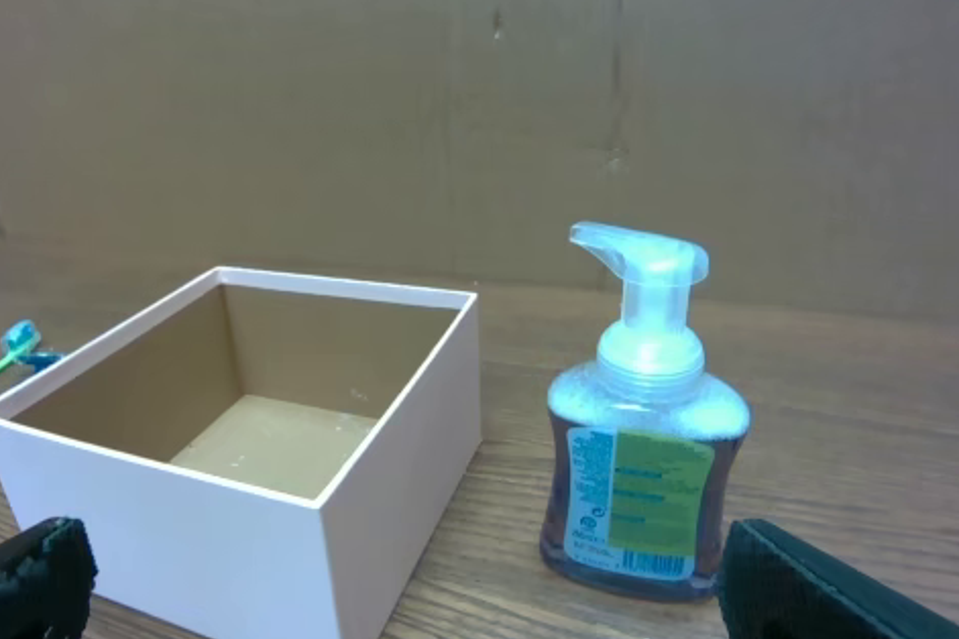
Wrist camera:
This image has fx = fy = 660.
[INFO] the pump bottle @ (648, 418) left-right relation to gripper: Right.
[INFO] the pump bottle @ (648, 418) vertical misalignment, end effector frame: Down: 8 cm.
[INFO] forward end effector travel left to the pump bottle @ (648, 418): 16 cm.
